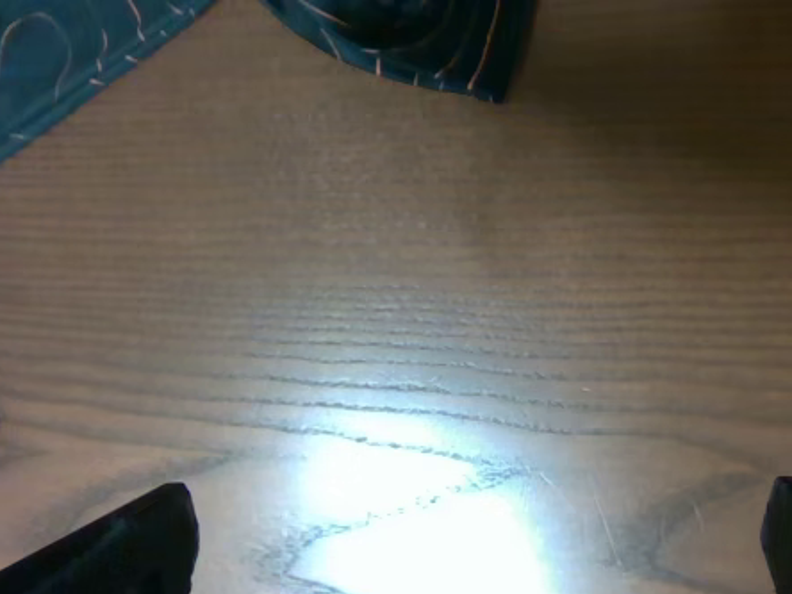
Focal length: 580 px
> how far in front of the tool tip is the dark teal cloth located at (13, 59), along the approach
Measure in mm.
Still 152mm.
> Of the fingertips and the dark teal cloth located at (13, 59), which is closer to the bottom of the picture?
The fingertips are closer to the bottom edge than the dark teal cloth located at (13, 59).
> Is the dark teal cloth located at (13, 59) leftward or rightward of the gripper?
The answer is left.
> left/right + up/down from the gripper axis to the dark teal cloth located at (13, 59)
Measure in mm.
You'd move 166mm to the left and 70mm up.
